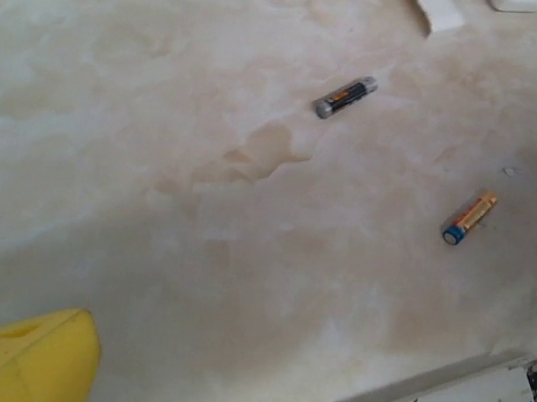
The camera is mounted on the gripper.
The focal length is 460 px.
Which side of the orange battery at column 470, row 217 would I tap, left or right as seen in the image, to move it closer to the dark battery at column 344, row 98?
A: right
B: left

A: right

With x increasing rightward in the image, would sorting the list [the orange battery at column 470, row 217, the dark battery at column 344, row 98] by descending x leave it unchanged?
A: yes
B: no

A: yes

If y counts upward from the bottom of the image, does max(y of the dark battery at column 344, row 98, y of the orange battery at column 470, row 217) equal the y of the dark battery at column 344, row 98?
A: yes
B: no

A: yes

